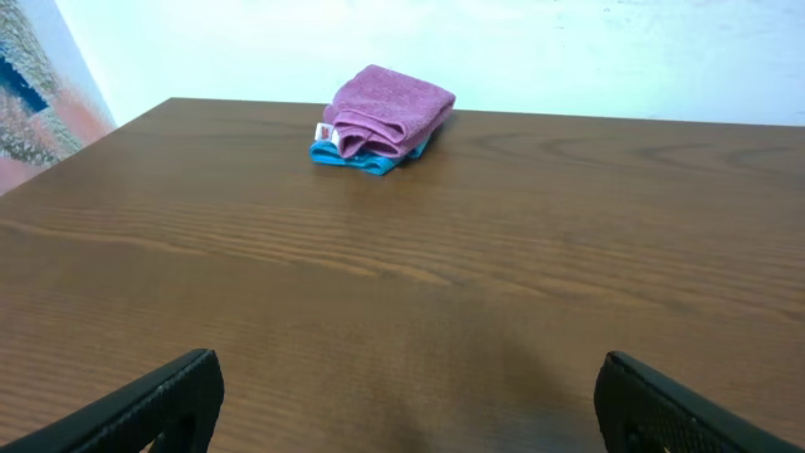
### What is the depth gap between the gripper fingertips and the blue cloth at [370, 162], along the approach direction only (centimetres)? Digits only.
37.7

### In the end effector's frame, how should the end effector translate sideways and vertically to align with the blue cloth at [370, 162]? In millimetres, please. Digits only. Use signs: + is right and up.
[-40, -66]

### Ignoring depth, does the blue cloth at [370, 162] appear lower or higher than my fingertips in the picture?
higher

